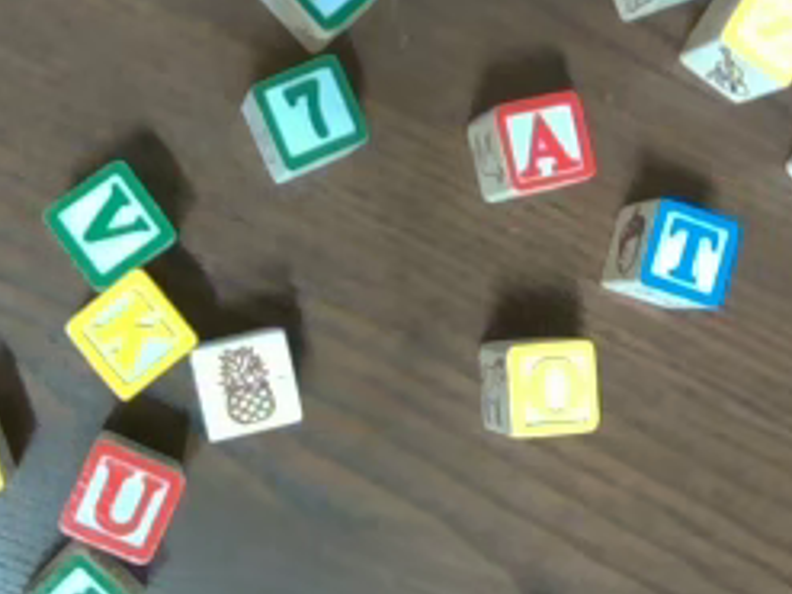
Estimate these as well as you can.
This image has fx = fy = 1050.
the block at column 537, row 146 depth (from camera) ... 34 centimeters
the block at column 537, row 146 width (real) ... 4 centimeters
